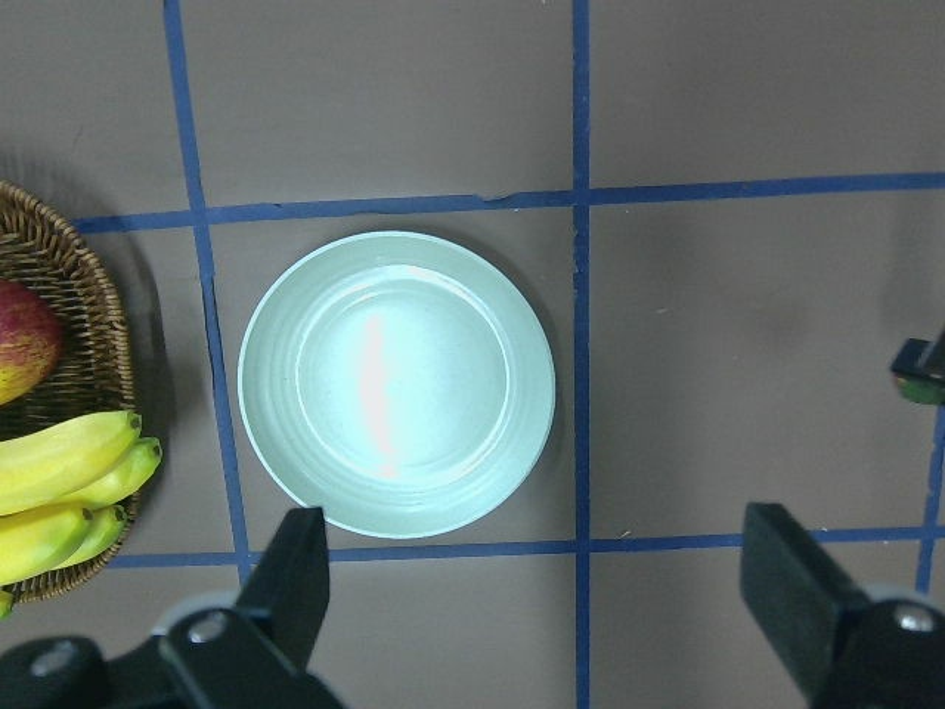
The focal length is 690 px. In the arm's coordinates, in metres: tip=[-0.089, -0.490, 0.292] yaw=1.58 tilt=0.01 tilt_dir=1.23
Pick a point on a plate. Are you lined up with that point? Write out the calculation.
Plate: at (394, 375)
Going straight down, the gripper lands at: (509, 322)
Error right in the picture ≈ -0.074 m
Error up in the picture ≈ -0.035 m
Picture right, in the arm's axes = (cos(yaw), sin(yaw)) = (cos(1.58), sin(1.58)) = (-0.009, 1.000)
Picture up, in the arm's axes = (-sin(yaw), cos(yaw)) = (-1.000, -0.009)
Move = error right × picture right + error up × picture up = -0.074 × (-0.009, 1.000) + (-0.035) × (-1.000, -0.009) = (0.036, -0.074) m
Target = tip + move = (-0.089, -0.490) + (0.036, -0.074) = (-0.053, -0.564) m
Length of the move = √(0.036² + (-0.074)²) = 0.082 m
Lined up (within 0.02 m)? 0.082 ≥ 0.02, so no
